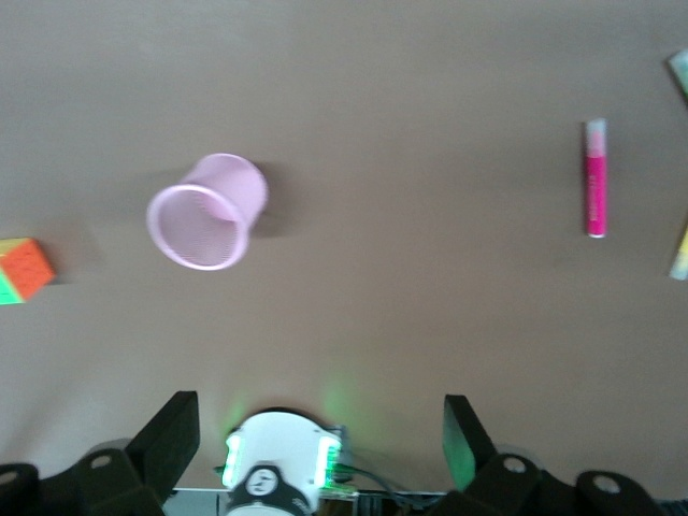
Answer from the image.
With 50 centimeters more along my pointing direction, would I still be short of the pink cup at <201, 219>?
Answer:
No.
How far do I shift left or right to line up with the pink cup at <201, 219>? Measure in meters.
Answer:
left 0.153
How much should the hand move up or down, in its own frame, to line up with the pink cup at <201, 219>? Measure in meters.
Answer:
up 0.083
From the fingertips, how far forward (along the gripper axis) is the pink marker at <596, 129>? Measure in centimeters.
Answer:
25.7
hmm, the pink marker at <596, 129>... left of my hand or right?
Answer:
right
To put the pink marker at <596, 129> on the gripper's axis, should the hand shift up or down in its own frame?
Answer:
up
